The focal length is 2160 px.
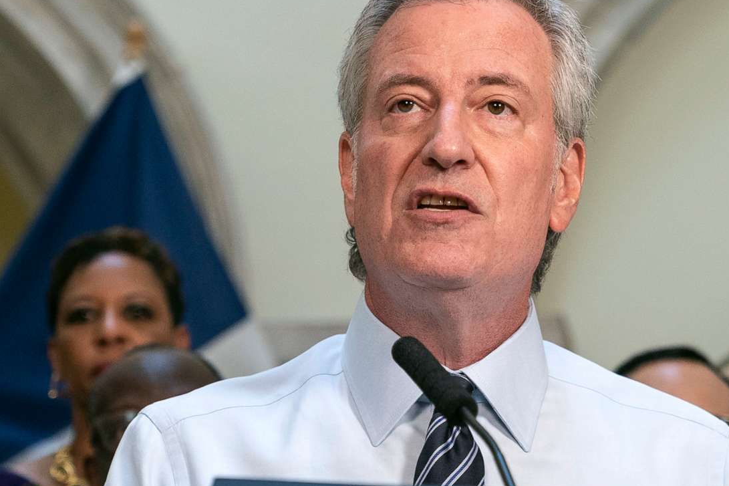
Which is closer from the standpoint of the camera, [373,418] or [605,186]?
[373,418]

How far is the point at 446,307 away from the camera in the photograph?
5.67ft

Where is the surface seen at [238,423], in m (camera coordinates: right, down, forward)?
(-0.10, 0.14, 1.70)

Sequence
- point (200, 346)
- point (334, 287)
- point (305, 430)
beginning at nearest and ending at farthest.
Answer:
point (305, 430) → point (200, 346) → point (334, 287)

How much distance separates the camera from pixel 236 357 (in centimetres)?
546

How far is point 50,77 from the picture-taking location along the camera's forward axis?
24.9ft

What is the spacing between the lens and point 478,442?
1.58 meters

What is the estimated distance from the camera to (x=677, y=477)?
1716mm

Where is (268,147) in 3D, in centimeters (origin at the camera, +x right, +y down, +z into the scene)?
(-32, -32, 732)

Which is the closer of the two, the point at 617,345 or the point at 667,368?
the point at 667,368

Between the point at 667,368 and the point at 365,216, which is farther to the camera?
the point at 667,368

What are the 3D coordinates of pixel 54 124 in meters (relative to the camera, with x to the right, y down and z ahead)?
(-1.10, -0.42, 7.78)

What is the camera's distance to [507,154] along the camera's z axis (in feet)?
5.67

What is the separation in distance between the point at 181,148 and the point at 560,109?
5.44 meters

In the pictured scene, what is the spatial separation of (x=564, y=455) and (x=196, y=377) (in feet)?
4.90

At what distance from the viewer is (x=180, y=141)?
721cm

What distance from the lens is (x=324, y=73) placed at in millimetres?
7337

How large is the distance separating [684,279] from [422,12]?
5.78 metres

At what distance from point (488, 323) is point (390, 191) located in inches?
5.3

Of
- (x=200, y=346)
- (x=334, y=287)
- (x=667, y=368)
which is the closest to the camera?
(x=667, y=368)

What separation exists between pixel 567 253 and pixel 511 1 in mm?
5732

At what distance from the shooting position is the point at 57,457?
11.6 ft

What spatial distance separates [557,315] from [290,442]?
5.10 metres
